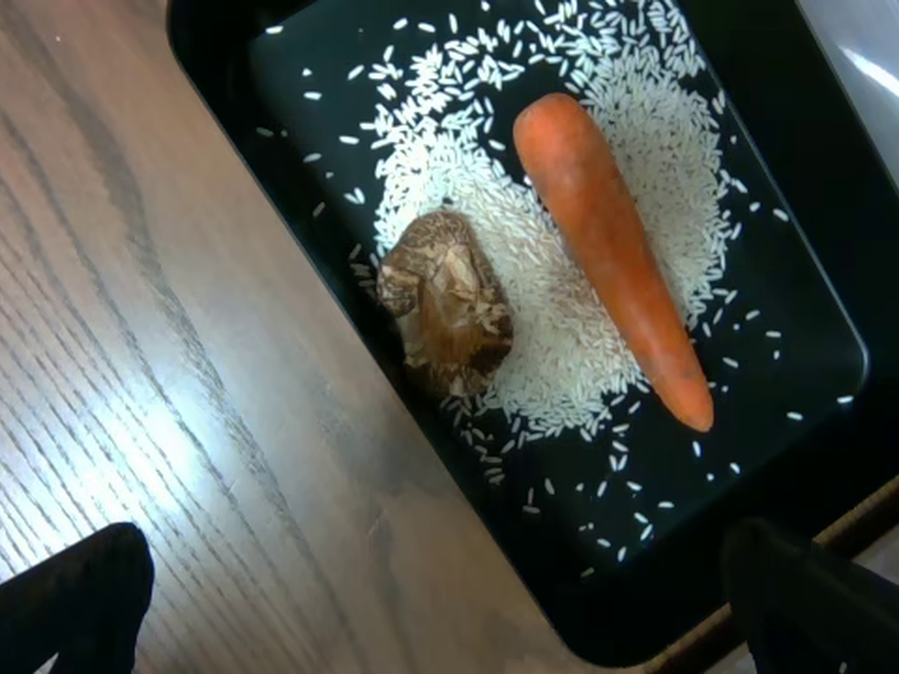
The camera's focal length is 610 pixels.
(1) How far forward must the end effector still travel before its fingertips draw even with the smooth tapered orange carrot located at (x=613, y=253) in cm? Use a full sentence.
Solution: The fingertips would draw even with the smooth tapered orange carrot located at (x=613, y=253) after a forward move of 13.8 centimeters.
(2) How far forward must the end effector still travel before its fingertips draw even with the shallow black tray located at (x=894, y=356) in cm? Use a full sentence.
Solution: The fingertips would draw even with the shallow black tray located at (x=894, y=356) after a forward move of 14.9 centimeters.
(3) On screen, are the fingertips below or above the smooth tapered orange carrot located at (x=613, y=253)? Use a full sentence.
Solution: The fingertips appear below the smooth tapered orange carrot located at (x=613, y=253) in the picture.
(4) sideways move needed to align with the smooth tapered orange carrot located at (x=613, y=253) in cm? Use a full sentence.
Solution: The side-to-side move that centers the gripper on the smooth tapered orange carrot located at (x=613, y=253) is 6.3 centimeters right.
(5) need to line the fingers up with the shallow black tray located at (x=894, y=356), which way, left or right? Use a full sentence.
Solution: The lateral correction needed for the shallow black tray located at (x=894, y=356) is to the right.
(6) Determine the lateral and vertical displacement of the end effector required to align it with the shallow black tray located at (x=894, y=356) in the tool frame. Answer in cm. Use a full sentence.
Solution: The sideways and vertical offset from the gripper's axis to the shallow black tray located at (x=894, y=356) is 18.8 centimeters right and 4.4 centimeters down.
